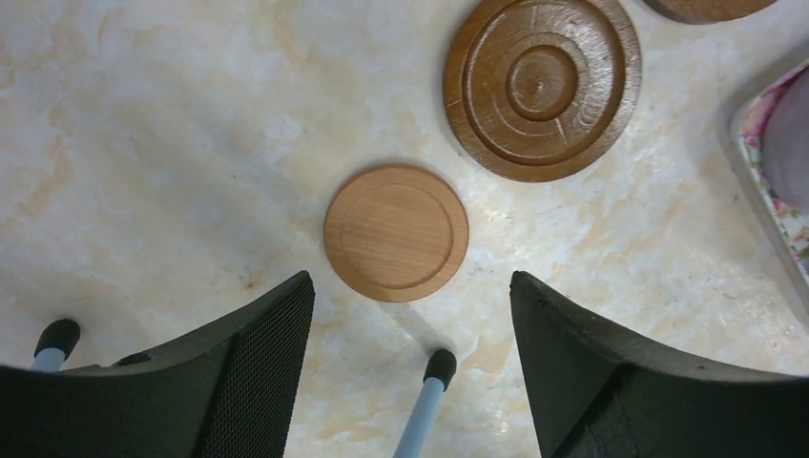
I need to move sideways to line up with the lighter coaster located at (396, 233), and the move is 1 centimetre to the left.
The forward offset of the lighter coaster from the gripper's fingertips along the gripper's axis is 8 centimetres.
